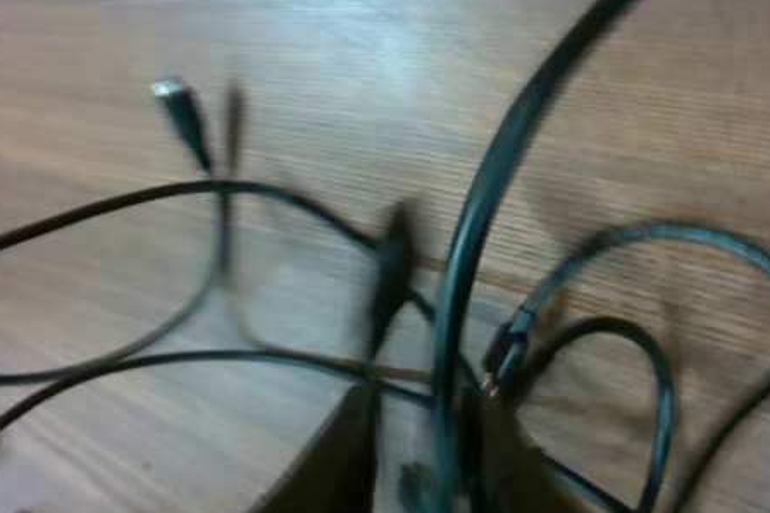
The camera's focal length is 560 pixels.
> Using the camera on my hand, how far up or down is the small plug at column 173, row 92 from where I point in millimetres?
Up by 10 mm.
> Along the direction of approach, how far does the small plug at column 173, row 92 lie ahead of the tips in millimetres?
200 mm.
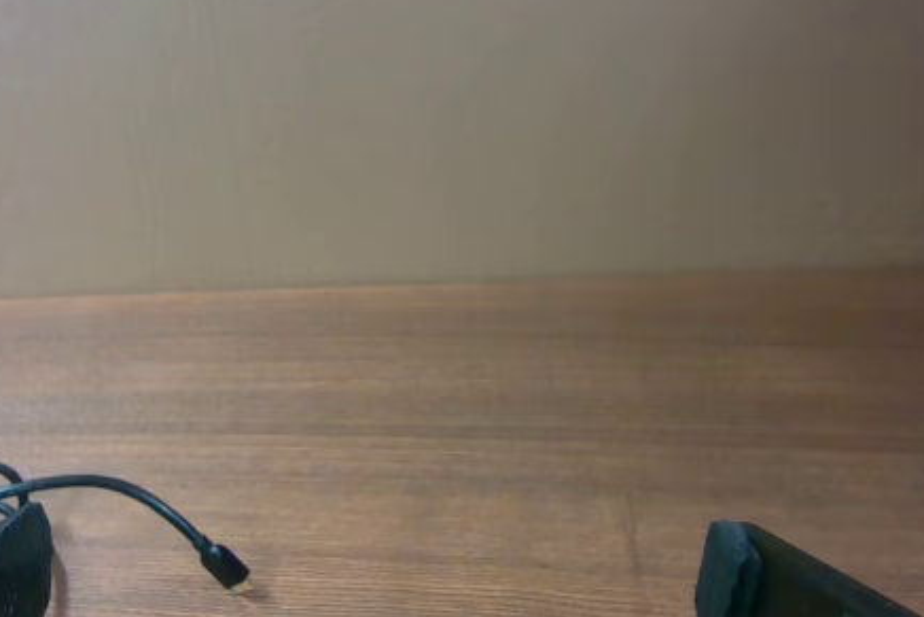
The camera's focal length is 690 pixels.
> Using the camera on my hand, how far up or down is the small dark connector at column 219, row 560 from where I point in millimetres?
Down by 172 mm.
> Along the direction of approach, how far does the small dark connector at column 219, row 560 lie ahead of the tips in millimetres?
169 mm.
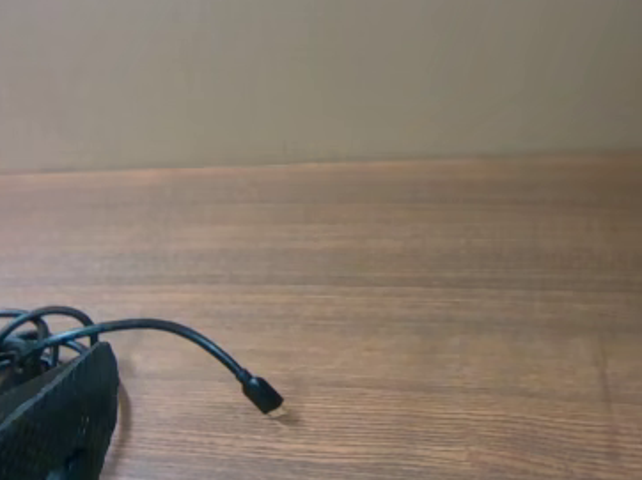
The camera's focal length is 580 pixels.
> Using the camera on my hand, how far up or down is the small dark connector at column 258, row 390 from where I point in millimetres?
Down by 173 mm.
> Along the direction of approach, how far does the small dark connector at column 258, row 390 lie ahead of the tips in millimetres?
169 mm.
